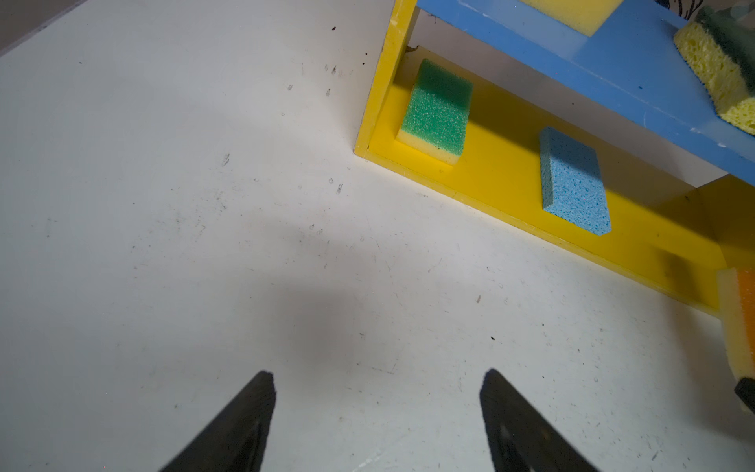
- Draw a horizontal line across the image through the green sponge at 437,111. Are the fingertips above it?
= Nope
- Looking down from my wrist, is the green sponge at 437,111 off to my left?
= Nope
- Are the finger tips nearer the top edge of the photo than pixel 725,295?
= Nope
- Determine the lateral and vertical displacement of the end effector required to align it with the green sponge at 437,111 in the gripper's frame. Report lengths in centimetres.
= 6.4 to the right, 6.7 up
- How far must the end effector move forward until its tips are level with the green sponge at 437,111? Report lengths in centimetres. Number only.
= 24.1
